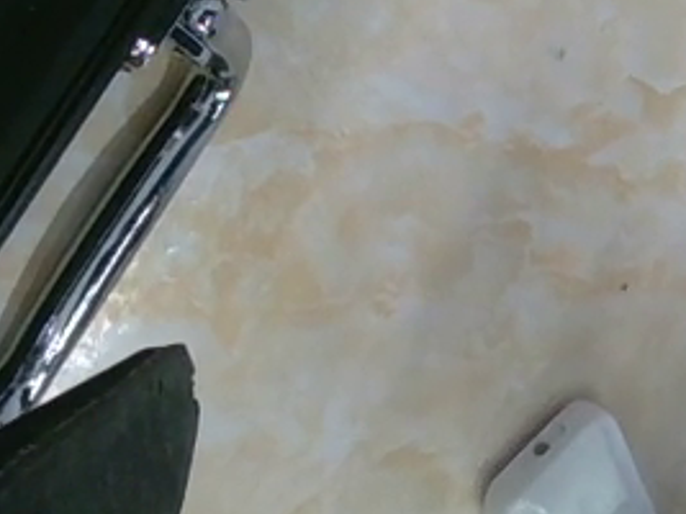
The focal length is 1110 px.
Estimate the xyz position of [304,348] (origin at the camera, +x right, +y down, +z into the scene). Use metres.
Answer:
(-0.008, 0.023, 0.283)

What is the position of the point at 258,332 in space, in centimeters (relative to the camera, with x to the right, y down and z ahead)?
(-1.9, 1.8, 27.4)

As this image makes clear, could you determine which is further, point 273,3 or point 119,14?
point 273,3

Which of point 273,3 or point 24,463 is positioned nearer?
point 24,463

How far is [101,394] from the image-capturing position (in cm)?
12.8

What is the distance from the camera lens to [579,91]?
306mm

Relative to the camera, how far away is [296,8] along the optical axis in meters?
0.255

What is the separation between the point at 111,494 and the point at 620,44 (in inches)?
8.96

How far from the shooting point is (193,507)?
279 millimetres

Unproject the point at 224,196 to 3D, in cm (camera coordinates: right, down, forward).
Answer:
(-2.6, -1.4, 26.0)

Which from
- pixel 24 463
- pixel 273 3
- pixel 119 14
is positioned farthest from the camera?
pixel 273 3

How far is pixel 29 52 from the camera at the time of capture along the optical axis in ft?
0.642

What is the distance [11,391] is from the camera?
0.238m

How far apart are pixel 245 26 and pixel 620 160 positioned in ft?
0.448

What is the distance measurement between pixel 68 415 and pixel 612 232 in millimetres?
235

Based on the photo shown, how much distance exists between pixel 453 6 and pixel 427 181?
0.045 m

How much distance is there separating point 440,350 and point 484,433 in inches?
1.34

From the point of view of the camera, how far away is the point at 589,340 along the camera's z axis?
13.20 inches

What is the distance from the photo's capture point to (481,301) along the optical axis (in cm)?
30.9

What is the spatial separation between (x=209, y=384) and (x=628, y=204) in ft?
0.452

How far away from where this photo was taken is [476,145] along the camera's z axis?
0.292m

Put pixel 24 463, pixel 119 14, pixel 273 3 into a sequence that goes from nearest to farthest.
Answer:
pixel 24 463, pixel 119 14, pixel 273 3
